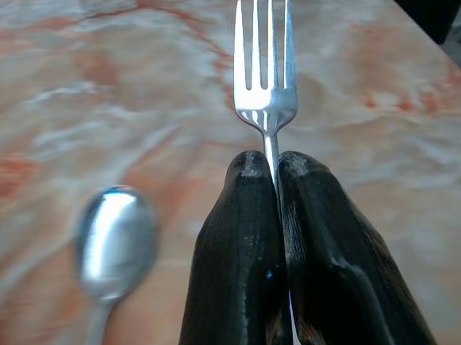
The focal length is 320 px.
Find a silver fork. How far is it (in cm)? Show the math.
Position in the image: (267, 108)
Endpoints: (234, 95), (296, 95)
Size in the image = 296 − 234 = 62 px
True size ≈ 2.4 cm
Distance from the camera = focal length × true size ÷ size in the image = 320 × 2.4 ÷ 62 = 12.4 cm
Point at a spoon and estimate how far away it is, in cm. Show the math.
Position in the image: (114, 239)
Endpoints: (78, 275), (146, 273)
Size in the image = √((146 − 78)² + (275 − 273)²) = 68 px
True size ≈ 3.0 cm
Distance from the camera = focal length × true size ÷ size in the image = 320 × 3.0 ÷ 68 = 14.1 cm
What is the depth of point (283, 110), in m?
0.118
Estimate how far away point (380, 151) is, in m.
0.199
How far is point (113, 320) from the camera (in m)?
0.136
